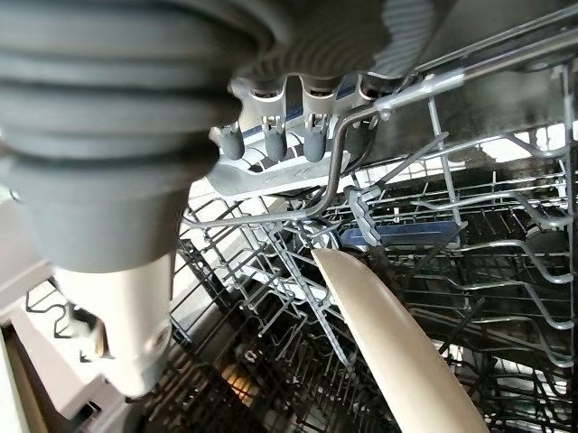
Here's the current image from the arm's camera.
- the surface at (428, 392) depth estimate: 11.4 cm.
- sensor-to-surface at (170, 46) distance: 4.4 cm.
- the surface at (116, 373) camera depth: 9.6 cm.
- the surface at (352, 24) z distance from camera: 6.7 cm.
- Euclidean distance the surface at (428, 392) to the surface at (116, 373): 11.7 cm.
